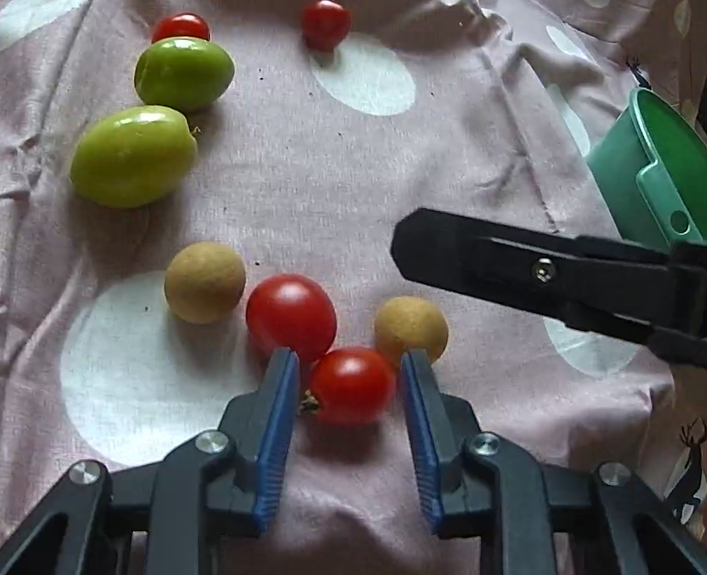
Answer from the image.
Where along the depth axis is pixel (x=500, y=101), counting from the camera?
about 0.230 m
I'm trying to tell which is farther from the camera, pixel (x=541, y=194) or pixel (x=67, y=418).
pixel (x=541, y=194)
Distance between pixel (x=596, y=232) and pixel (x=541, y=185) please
about 0.041 m
